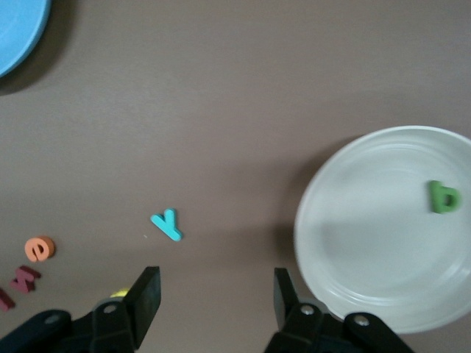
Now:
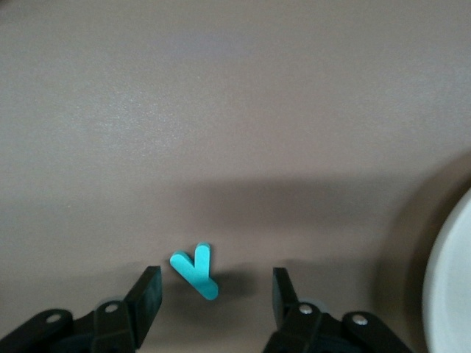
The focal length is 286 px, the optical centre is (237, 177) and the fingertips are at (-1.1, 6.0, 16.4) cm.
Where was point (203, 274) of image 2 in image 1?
[171, 225]
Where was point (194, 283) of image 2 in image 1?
[166, 231]
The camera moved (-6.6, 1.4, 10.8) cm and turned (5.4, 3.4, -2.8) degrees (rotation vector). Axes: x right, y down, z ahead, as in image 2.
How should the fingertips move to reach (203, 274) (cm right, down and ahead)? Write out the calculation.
In image 1: (171, 225)
Lens distortion: small
Without the rotation = (171, 225) rotated by (-5.4, -3.4, 2.8) degrees = (148, 250)
Disparity in x = 148 - 203 = -55 px
Pixels from centre = 148 - 237 = -89 px
Depth = (focal length * move right - pixels from centre * move ahead) / disparity = (286 * (-6.6) - (-89) * 10.8) / (-55) = (-1887.6 - (-961.2)) / (-55) = -926.4 / (-55) = 16.8 cm
Right of the camera = (x - centre x) * depth / focal length = (203 - 237) * 16.8 / 286 = -2.0 cm
Down from the camera = (y - centre y) * depth / focal length = (274 - 177) * 16.8 / 286 = 5.7 cm
From the fingertips = (right, down, depth) - fingertips = (-2.0, 5.7, 16.8) - (-1.1, 6.0, 16.4) = (-0.9, -0.3, 0.4) cm
Would closing now pinch that exact spot? maybe
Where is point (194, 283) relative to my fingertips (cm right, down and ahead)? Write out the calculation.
In image 1: (166, 231)
Lens distortion: small
Without the rotation = (166, 231) rotated by (-5.4, -3.4, 2.8) degrees = (143, 257)
Disparity in x = 143 - 194 = -51 px
Pixels from centre = 143 - 237 = -94 px
Depth = (focal length * move right - pixels from centre * move ahead) / disparity = (286 * (-6.6) - (-94) * 10.8) / (-51) = (-1887.6 - (-1015.2)) / (-51) = -872.4 / (-51) = 17.1 cm
Right of the camera = (x - centre x) * depth / focal length = (194 - 237) * 17.1 / 286 = -2.6 cm
Down from the camera = (y - centre y) * depth / focal length = (283 - 177) * 17.1 / 286 = 6.3 cm
From the fingertips = (right, down, depth) - fingertips = (-2.6, 6.3, 17.1) - (-1.1, 6.0, 16.4) = (-1.5, 0.3, 0.7) cm
Would closing now pinch that exact spot? maybe
